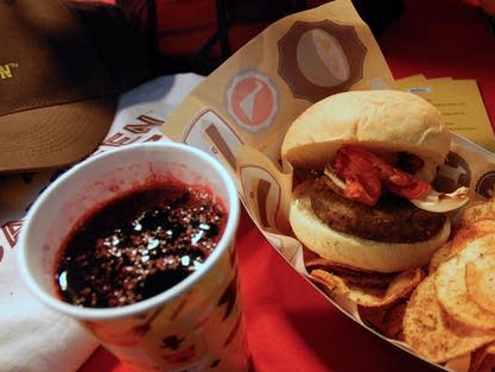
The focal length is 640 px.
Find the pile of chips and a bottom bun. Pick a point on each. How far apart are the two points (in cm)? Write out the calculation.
Pile of chips: at (471, 290), depth ≈ 33.8 cm
Bottom bun: at (359, 245), depth ≈ 38.0 cm
Offset in the image plane ≈ 6.3 cm
Depth offset = 38.0 − 33.8 = 4.2 cm
Distance = √(offset in the image plane² + depth offset²) = √(6.3² + 4.2²) = 7.6 cm
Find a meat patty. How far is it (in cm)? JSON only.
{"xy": [375, 216], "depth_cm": 38.1}
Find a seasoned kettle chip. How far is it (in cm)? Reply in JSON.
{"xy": [493, 281], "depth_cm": 33.5}
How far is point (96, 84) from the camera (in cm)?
50.2
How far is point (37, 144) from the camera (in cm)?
44.4
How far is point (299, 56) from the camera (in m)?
0.454
